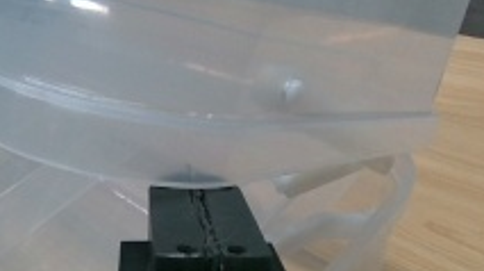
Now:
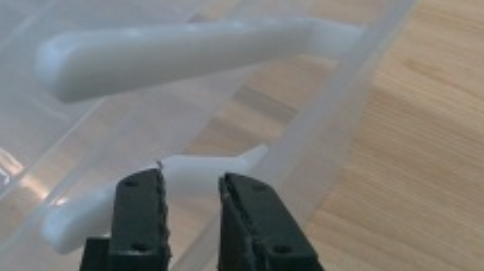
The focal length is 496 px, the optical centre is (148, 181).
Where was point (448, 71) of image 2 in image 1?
[464, 234]
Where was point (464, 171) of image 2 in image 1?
out of view
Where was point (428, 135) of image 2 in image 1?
out of view
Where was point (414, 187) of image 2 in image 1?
out of view
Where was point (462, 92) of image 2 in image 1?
[478, 253]
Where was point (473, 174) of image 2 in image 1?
out of view
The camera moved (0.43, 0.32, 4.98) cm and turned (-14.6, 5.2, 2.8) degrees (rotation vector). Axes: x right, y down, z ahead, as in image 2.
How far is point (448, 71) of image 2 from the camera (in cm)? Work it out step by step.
Same point in image 1: (464, 234)
Lens distortion: small
Corrected for the turn = (464, 234) rotated by (14.6, -5.2, -2.8) degrees = (405, 93)
Parallax in x = 405 − 448 = -43 px
Pixels from centre = 405 − 148 = 257 px
Depth = (focal length × move right − pixels from centre × move ahead) ÷ parallax = (496 × 0.43 − 257 × 4.98) ÷ (-43) = (213.28 − 1279.86) ÷ (-43) = -1066.58 ÷ (-43) = 24.8 cm
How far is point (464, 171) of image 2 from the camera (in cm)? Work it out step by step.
Same point in image 1: out of view, so can't triangulate
Depth ≈ 22.1 cm
